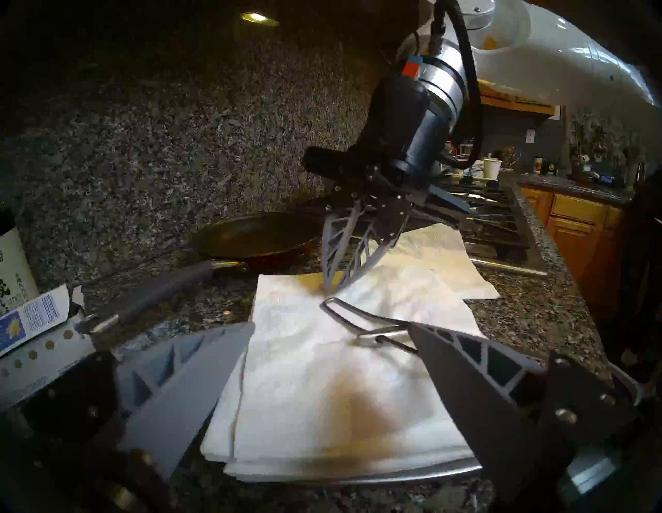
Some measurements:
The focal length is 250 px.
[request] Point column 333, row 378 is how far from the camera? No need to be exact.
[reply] 14 centimetres.
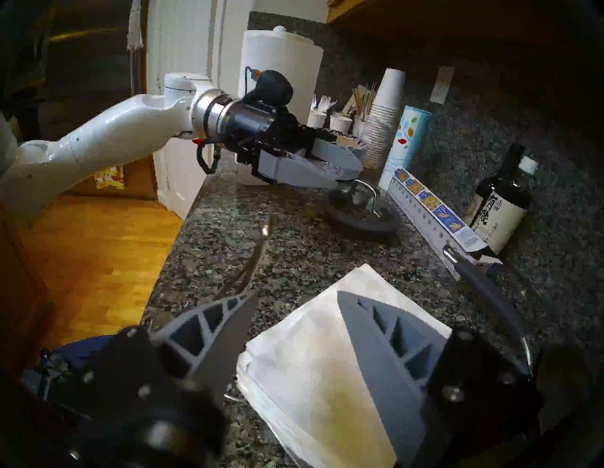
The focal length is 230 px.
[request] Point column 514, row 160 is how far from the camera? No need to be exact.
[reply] 36 centimetres.
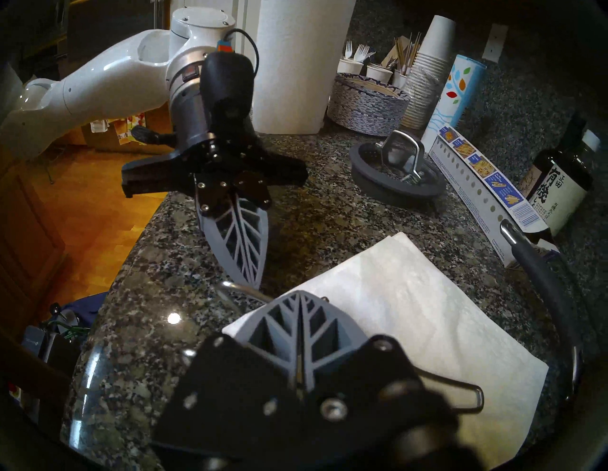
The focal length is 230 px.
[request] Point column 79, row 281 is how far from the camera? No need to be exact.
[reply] 104 centimetres.
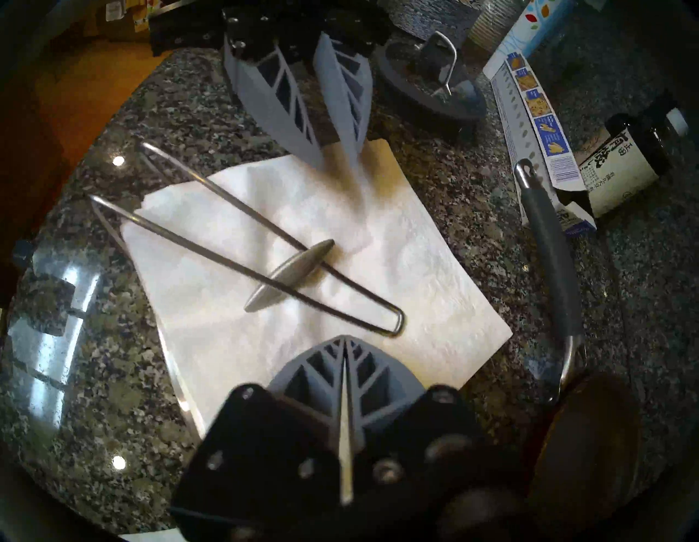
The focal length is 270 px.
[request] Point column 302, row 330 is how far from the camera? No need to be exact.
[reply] 13 centimetres.
